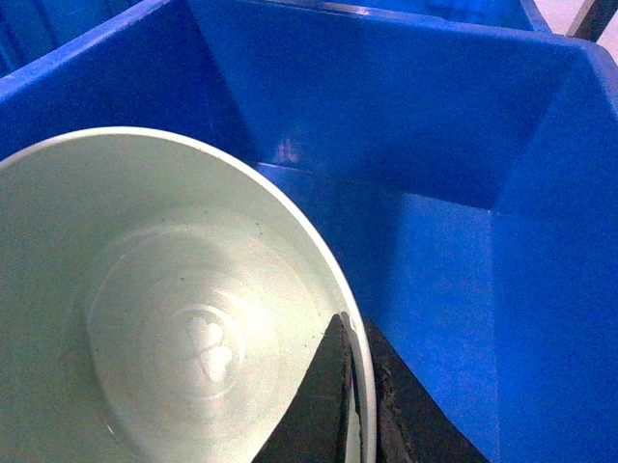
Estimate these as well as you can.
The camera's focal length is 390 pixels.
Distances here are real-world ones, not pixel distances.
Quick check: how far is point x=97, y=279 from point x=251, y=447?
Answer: 0.071 m.
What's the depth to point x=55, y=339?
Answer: 0.119 m.
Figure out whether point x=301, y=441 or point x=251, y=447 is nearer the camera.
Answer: Point x=301, y=441.
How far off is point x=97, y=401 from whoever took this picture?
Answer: 0.120 m.
